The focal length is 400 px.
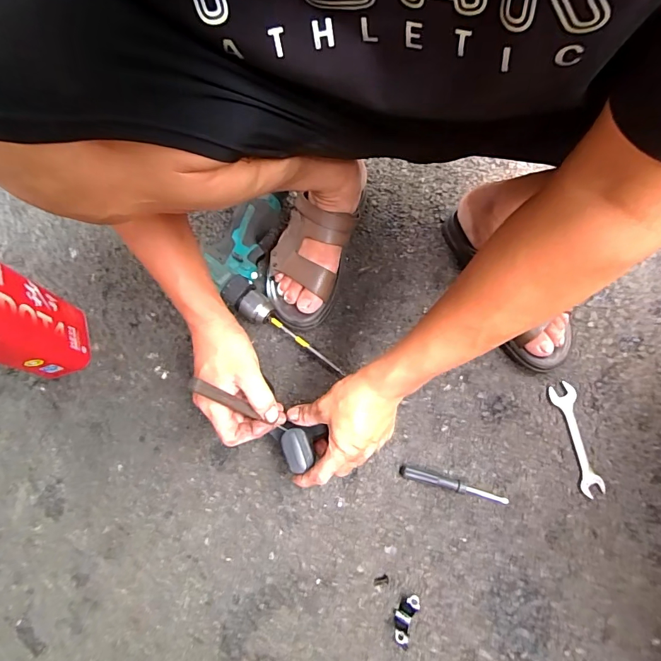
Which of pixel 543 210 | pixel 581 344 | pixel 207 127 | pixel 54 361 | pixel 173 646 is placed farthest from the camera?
pixel 581 344

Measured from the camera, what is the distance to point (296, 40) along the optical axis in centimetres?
20.6

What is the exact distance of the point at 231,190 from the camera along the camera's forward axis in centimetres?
28.2

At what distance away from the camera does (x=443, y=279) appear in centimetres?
57.9

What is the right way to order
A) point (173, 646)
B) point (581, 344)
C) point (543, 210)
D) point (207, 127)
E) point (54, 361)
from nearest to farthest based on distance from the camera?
point (207, 127) < point (543, 210) < point (173, 646) < point (54, 361) < point (581, 344)

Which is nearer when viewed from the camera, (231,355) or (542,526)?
(231,355)

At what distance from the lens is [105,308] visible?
56.4 centimetres

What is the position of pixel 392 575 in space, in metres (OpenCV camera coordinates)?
(0.073, 0.287, 0.464)

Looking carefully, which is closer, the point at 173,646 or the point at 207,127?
the point at 207,127

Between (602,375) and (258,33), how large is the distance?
22.11 inches

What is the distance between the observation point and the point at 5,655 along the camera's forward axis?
1.430 ft

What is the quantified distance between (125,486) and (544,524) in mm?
516

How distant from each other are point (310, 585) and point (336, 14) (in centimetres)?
52.3

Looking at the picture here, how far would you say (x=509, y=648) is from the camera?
0.440m

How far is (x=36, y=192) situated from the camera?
0.202m

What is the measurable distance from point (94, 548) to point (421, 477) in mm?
399

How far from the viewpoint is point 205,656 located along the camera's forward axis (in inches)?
17.31

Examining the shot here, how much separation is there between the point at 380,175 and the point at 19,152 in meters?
0.533

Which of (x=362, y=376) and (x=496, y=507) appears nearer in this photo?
(x=362, y=376)

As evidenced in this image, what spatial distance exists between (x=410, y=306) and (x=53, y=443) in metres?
0.504

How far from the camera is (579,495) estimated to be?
0.487m

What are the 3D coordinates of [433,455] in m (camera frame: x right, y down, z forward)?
(0.132, 0.159, 0.506)

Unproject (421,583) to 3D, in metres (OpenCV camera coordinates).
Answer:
(0.105, 0.295, 0.461)
